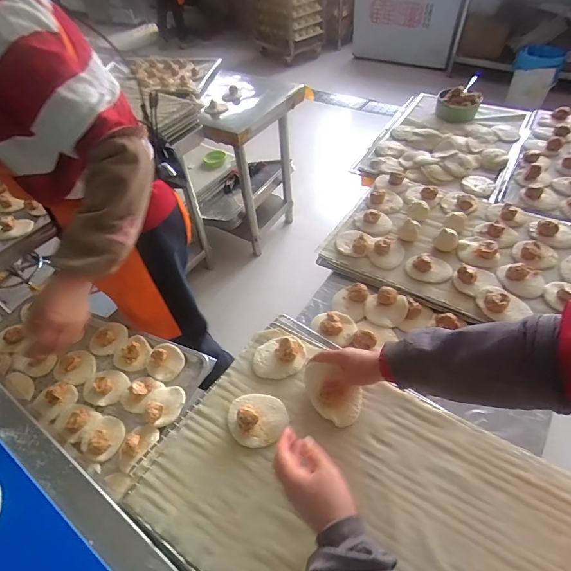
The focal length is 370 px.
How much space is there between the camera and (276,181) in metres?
2.045

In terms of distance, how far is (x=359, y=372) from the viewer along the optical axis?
589mm

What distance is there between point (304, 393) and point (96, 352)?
594 mm

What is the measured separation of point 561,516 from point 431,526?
0.180 m

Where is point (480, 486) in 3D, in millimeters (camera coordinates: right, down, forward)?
(287, 297, 545)

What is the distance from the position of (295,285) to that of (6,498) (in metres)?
1.635

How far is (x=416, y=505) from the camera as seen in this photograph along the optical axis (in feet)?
1.744

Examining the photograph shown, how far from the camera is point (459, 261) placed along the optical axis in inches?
33.29

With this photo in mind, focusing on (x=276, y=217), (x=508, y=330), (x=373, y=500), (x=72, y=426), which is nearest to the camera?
(x=508, y=330)

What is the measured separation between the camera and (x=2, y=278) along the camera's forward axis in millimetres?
1906

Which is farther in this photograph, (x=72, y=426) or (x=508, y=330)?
(x=72, y=426)

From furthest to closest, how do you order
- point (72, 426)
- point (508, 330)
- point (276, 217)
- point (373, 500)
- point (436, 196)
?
point (276, 217) > point (436, 196) > point (72, 426) > point (373, 500) > point (508, 330)

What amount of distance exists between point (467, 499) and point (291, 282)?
1599mm

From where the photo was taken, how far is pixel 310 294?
6.940 feet

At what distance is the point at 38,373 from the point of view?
0.898 meters

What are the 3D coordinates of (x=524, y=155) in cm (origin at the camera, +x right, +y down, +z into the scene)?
(69.3, -37.6, 107.0)

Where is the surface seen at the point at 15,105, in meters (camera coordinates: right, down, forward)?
(-0.434, -0.289, 0.592)

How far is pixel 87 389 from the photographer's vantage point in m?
0.867

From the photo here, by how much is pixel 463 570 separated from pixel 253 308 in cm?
157.2

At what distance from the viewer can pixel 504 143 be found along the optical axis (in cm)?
116.1

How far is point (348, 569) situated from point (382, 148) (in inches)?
44.96
